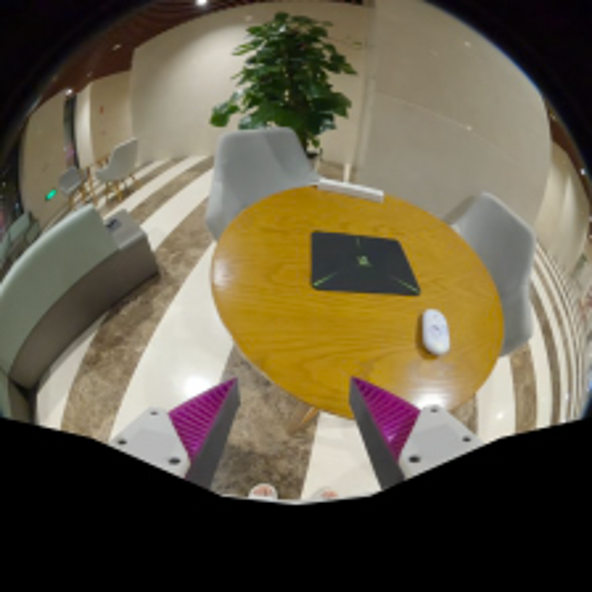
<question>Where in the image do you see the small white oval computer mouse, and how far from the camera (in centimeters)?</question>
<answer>(434,331), 37 centimetres</answer>
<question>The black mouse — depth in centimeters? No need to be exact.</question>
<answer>I don't see a black mouse.</answer>
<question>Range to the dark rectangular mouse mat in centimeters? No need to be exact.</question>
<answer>Approximately 52 centimetres.</answer>
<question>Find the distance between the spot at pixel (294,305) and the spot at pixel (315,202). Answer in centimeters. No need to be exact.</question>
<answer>~43 centimetres</answer>
